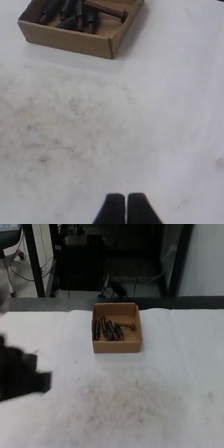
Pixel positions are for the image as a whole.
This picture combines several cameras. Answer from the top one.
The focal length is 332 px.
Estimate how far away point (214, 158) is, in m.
0.390
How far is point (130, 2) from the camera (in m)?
0.571
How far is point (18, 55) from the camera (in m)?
0.516
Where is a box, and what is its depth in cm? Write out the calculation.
Position in the image: (68, 37)
Opposite edges: (18, 18), (134, 18)
Size in pixels = 134 - 18 = 116 px
Real size: about 18.0 cm
Depth = focal length * real size / size in pixels = 332 * 18.0 / 116 = 51.5 cm
